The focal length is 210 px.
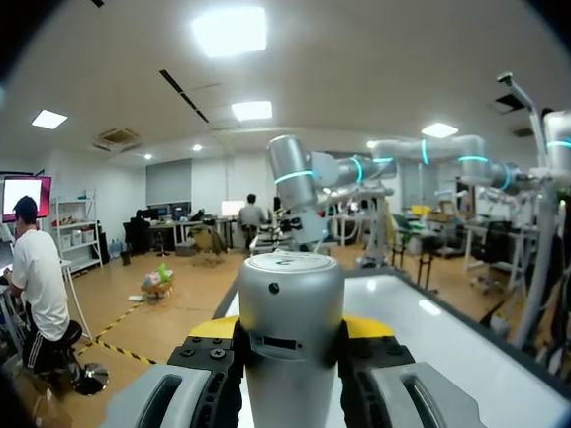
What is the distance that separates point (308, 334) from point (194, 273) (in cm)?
357.3

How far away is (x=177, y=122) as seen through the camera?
3064mm

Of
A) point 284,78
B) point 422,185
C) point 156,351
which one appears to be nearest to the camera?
point 156,351

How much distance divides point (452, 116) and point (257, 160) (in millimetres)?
4400

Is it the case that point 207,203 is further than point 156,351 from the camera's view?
Yes

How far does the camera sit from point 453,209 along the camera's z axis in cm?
322.9

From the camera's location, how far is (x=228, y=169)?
16.577 feet

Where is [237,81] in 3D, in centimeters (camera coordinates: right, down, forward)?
(-61.0, -167.8, 221.5)

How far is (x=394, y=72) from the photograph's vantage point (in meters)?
1.832

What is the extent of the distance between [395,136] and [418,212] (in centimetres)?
184.1

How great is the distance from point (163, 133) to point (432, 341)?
4559 millimetres

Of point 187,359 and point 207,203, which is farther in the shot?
point 207,203

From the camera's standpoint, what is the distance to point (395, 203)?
450.0 centimetres

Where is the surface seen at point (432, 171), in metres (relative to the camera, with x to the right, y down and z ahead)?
(3.761, -1.170, 4.355)

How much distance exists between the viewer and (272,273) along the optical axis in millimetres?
77

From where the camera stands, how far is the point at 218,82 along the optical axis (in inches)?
84.78

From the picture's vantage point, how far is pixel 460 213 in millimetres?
3520

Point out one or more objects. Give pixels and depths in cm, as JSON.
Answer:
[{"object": "probe", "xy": [291, 350], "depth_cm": 7.1}]
